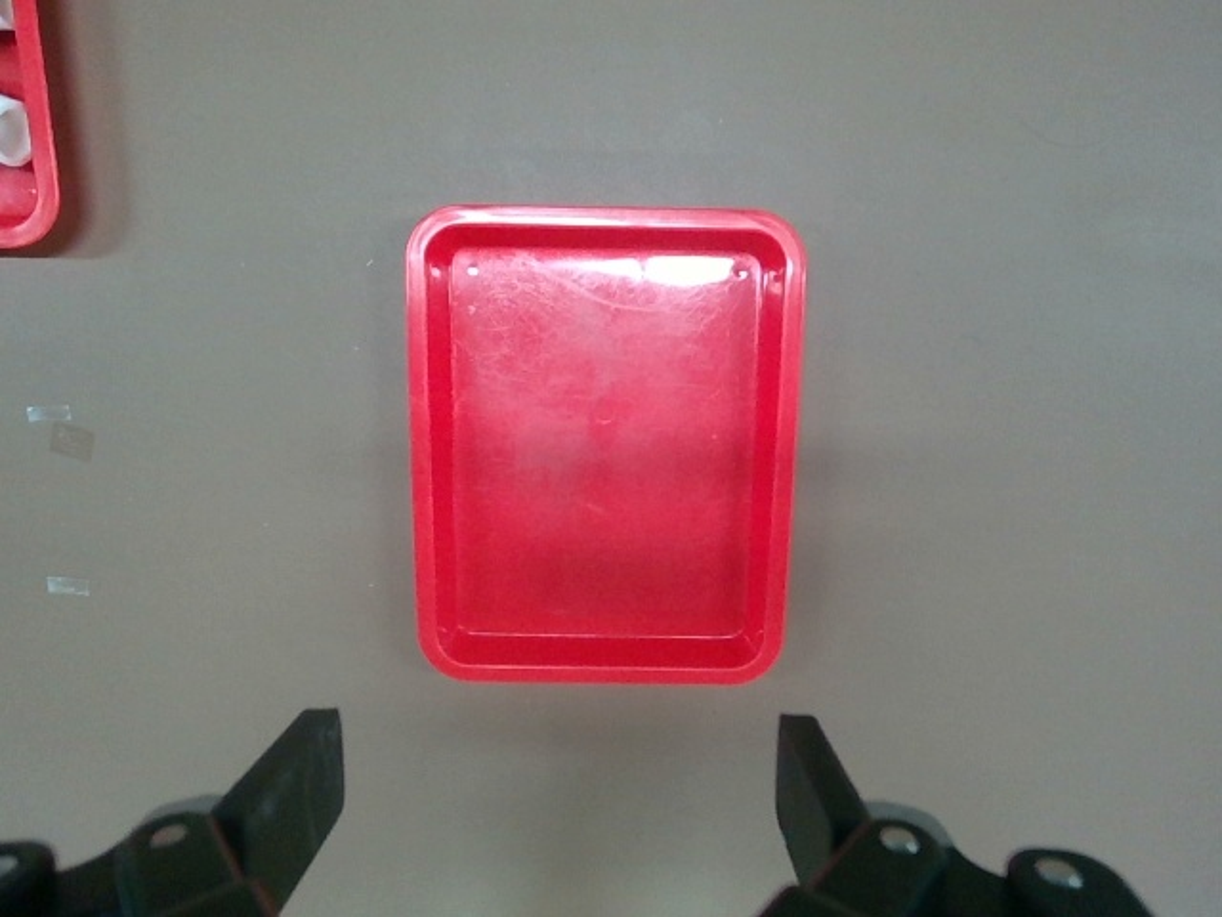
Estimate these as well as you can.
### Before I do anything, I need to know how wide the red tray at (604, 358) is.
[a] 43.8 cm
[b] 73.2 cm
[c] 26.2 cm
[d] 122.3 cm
[c]

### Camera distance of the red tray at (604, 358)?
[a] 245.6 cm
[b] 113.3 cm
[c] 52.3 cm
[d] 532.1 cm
[c]

